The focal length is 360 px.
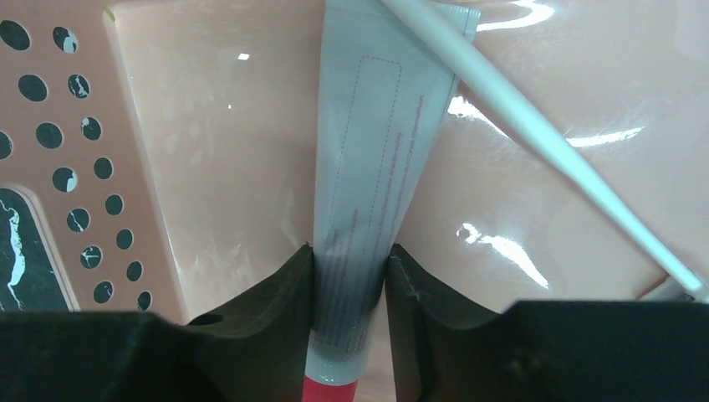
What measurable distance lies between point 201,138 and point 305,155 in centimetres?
4.4

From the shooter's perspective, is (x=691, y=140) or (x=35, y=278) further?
(x=35, y=278)

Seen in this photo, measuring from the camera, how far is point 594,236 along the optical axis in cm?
13.6

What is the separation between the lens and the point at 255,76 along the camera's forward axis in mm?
135

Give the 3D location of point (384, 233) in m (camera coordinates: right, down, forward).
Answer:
(0.010, 0.010, 0.125)

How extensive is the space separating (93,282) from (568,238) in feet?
0.589

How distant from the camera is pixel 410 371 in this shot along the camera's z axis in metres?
0.089

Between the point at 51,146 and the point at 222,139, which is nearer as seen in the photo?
the point at 51,146

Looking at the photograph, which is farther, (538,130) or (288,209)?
(288,209)

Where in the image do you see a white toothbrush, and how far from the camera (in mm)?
(535,126), 123 mm

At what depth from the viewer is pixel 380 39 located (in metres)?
0.107

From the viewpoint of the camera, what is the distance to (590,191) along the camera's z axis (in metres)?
0.129

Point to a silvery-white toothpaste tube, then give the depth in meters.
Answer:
(376, 151), 0.116 meters

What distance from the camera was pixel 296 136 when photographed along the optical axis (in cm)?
14.1

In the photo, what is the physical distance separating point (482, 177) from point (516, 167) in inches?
0.48

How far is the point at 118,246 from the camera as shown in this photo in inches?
5.61

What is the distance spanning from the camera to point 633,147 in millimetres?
124

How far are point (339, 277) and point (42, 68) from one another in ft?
0.384

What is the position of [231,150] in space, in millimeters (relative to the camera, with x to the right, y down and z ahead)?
(-50, -22, 147)
